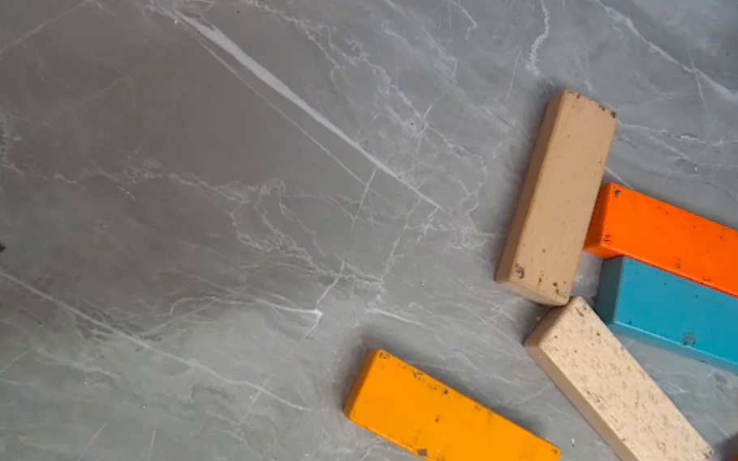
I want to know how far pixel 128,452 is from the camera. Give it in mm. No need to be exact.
192
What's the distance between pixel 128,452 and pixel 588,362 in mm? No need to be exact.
186
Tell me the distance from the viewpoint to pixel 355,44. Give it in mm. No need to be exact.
248
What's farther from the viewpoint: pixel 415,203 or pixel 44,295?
pixel 415,203
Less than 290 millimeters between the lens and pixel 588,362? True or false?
True.
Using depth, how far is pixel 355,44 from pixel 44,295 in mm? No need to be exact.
160
